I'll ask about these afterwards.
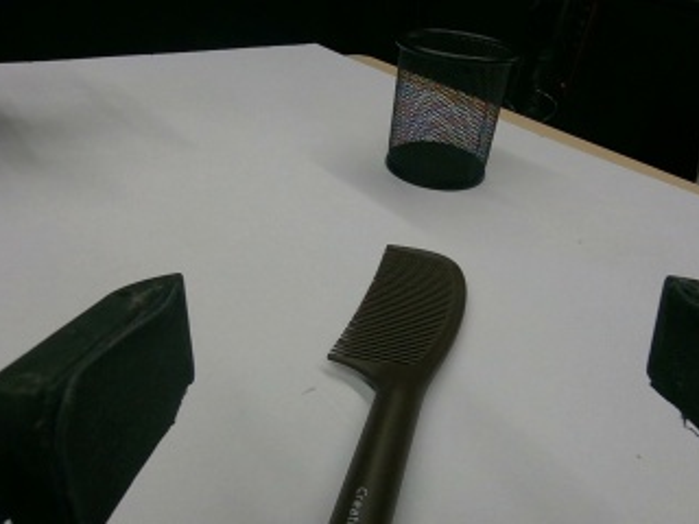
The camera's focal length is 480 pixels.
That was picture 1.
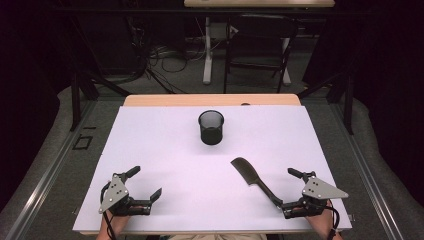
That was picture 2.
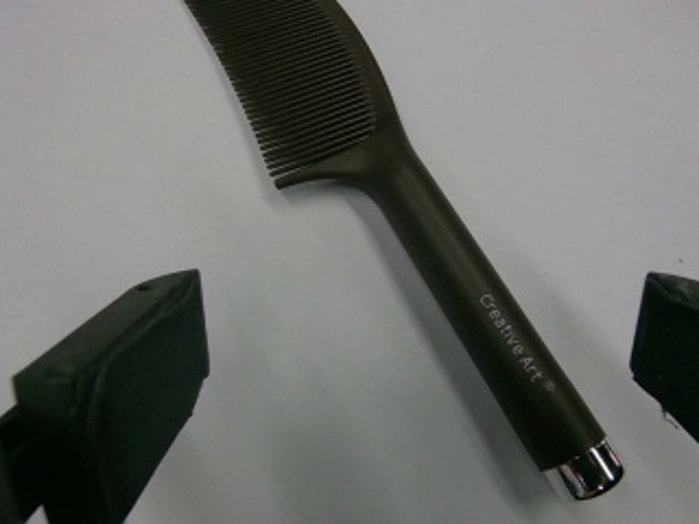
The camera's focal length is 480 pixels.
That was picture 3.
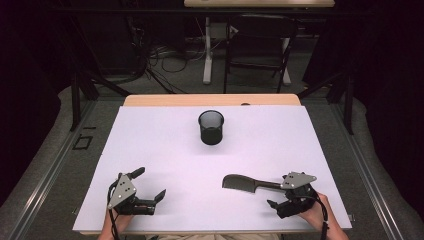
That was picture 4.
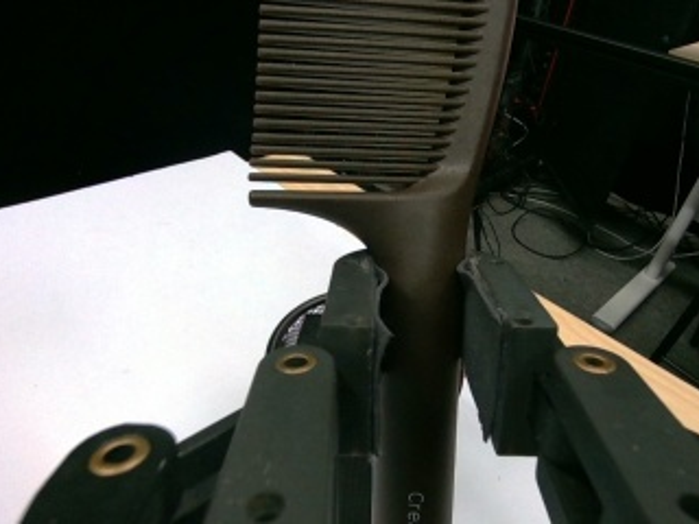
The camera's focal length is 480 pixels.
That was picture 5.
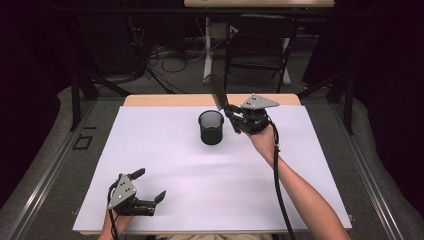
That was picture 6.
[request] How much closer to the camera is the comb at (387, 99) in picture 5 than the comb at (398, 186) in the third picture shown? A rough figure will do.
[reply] 62 millimetres
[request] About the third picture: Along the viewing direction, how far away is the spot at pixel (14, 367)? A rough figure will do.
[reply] 128 millimetres
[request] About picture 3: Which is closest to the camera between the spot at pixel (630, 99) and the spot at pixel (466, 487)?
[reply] the spot at pixel (466, 487)
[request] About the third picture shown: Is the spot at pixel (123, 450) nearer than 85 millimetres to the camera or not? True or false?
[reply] true
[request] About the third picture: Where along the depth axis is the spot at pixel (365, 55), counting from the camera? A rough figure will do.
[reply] 173 millimetres
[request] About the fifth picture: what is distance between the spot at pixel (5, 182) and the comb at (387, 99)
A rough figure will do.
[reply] 678 millimetres
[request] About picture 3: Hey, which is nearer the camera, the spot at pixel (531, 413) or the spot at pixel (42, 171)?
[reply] the spot at pixel (531, 413)
